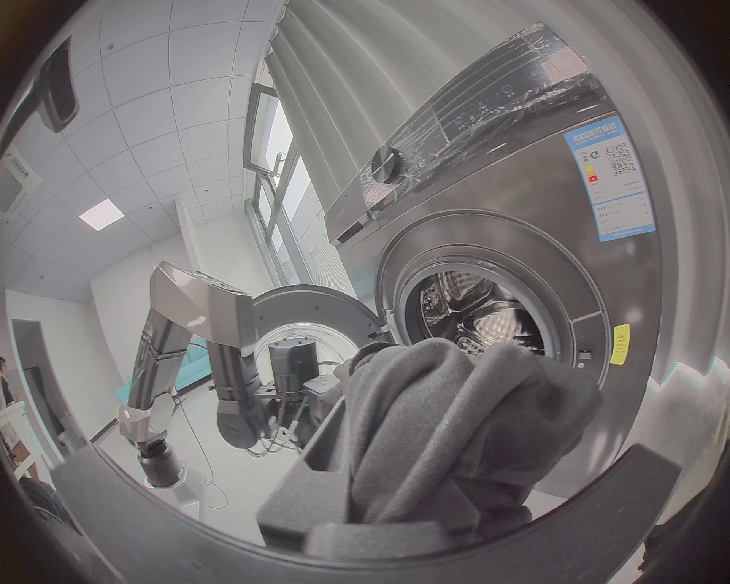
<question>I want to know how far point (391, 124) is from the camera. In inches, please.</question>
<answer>25.5</answer>
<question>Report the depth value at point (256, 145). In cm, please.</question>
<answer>205.5</answer>
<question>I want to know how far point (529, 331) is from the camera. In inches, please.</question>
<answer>18.2</answer>
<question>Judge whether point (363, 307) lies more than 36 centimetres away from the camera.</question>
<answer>yep</answer>
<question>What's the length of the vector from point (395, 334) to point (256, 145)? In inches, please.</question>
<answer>118.7</answer>
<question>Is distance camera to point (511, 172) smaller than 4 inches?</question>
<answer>nope</answer>
